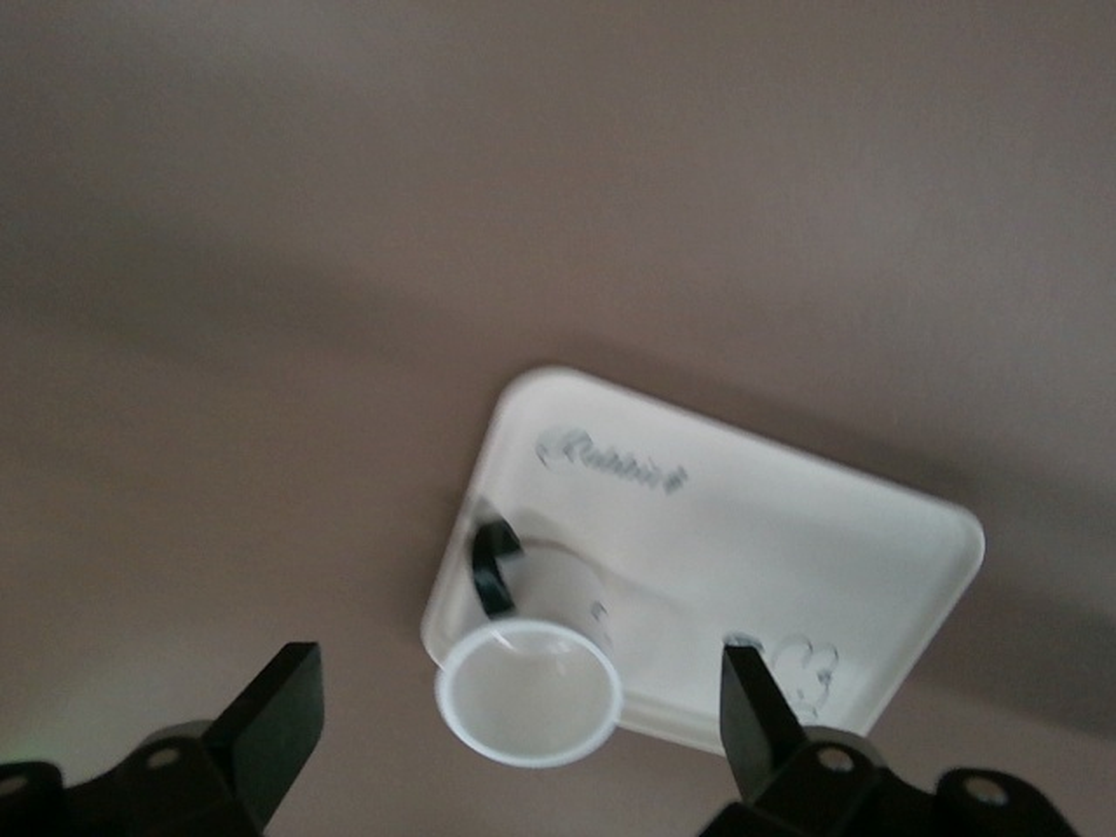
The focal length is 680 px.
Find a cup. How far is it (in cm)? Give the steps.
Pixel: (517, 719)
Endpoints: (511, 765), (566, 550)
Apparent size = √((566 - 511)² + (765 - 550)²) = 222 px
True size ≈ 12.3 cm
Depth = focal length × true size / apparent size = 680 × 12.3 / 222 = 37.7 cm
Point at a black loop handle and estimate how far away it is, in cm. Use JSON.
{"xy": [494, 541], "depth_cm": 36.3}
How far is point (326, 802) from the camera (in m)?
0.49
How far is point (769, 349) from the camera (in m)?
0.37
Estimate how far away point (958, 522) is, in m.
0.40
